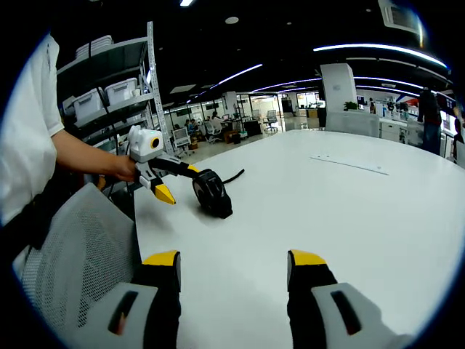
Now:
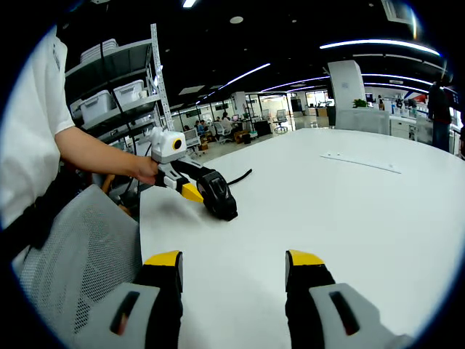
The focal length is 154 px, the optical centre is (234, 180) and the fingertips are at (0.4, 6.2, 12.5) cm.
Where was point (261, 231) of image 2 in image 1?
[255, 229]
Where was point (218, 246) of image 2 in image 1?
[215, 244]
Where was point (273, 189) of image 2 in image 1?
[266, 189]
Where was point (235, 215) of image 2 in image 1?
[230, 213]
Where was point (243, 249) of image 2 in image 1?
[239, 246]
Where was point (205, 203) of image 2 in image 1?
[201, 202]
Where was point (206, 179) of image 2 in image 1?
[203, 179]
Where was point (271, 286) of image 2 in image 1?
[268, 287]
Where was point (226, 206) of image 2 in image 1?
[221, 204]
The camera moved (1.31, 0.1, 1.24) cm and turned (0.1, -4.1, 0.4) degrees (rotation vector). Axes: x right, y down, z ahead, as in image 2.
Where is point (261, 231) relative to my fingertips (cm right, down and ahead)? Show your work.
Match in image 1: (255, 229)
Lens distortion: small
Without the rotation = (255, 229) rotated by (-0.1, 4.1, -0.4) degrees = (267, 230)
Parallax in x = 267 − 261 = 6 px, too small to triangulate
Estimated depth ≈ 23.4 cm
Right of the camera ≈ 4.2 cm
Down from the camera ≈ 8.1 cm
From the fingertips = (right, down, depth) − fingertips = (4.2, 8.1, 23.4) − (0.4, 6.2, 12.5) = (3.8, 1.9, 10.9) cm
Between the fingers? no
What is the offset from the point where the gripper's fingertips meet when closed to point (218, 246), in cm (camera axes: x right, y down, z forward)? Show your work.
Match in image 1: (215, 244)
Lens distortion: small
Without the rotation = (215, 244) rotated by (-0.1, 4.1, -0.4) degrees = (227, 244)
Parallax in x = 227 − 218 = 9 px, too small to triangulate
Estimated depth ≈ 22.3 cm
Right of the camera ≈ -2.6 cm
Down from the camera ≈ 10.3 cm
From the fingertips = (right, down, depth) − fingertips = (-2.6, 10.3, 22.3) − (0.4, 6.2, 12.5) = (-3.0, 4.1, 9.8) cm
Between the fingers? no
